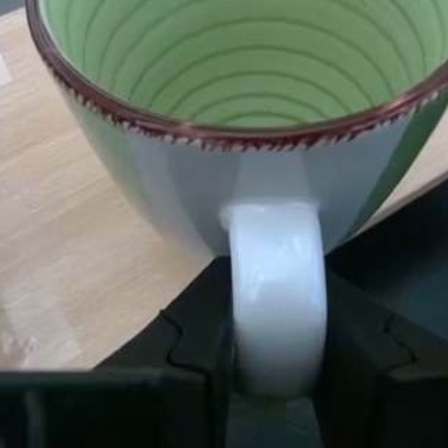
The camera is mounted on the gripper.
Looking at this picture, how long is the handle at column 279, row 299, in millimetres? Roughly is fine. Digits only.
36
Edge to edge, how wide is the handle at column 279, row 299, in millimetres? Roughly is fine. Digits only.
16
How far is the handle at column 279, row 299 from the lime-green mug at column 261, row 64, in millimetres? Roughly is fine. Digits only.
93
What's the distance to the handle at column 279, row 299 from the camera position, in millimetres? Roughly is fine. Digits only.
78
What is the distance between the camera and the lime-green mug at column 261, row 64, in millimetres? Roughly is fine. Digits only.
148
